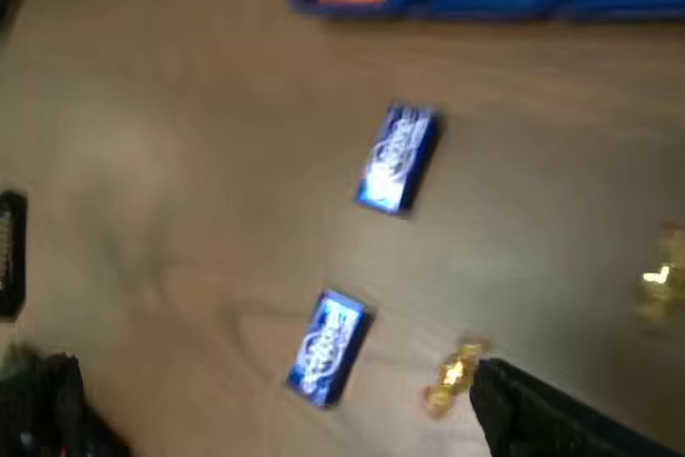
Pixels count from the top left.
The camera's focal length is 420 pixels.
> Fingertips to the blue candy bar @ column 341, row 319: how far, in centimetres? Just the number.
20.8
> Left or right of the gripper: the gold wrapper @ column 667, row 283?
right
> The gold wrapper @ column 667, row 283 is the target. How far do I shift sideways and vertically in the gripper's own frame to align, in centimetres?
right 21.1, down 6.2
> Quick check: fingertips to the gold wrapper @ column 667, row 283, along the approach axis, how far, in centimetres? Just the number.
12.0
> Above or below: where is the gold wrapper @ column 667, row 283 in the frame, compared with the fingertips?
above
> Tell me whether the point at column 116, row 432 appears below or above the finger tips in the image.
below
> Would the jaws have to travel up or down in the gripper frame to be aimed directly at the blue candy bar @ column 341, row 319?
down
